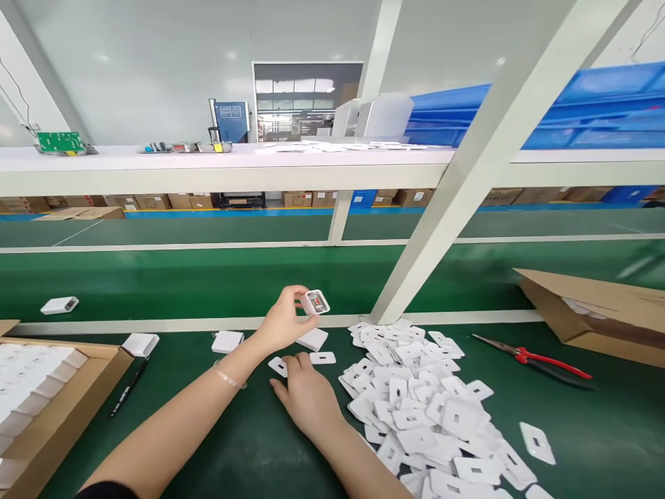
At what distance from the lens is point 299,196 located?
10.671 ft

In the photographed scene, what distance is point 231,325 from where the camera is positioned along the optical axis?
1.496ft

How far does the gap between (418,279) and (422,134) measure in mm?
457

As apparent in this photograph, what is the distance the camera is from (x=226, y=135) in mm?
2517

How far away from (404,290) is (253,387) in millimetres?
365

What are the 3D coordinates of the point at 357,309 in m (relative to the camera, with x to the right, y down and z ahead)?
(0.110, 0.382, 1.124)

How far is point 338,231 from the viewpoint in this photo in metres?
0.854

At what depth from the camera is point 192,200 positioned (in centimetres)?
291.5

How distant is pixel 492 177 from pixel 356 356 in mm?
442

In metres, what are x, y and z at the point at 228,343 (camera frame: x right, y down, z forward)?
(-0.209, 0.255, 0.409)

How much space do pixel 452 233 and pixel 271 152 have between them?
29.8 centimetres

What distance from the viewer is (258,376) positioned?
388mm

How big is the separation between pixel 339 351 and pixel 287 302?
0.210m

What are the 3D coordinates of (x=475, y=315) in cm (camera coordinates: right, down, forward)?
(33.1, 21.4, 64.3)

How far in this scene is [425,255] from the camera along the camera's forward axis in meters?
0.405

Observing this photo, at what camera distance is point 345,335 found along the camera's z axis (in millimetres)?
510

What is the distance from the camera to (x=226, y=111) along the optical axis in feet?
7.497

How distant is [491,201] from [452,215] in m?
4.520
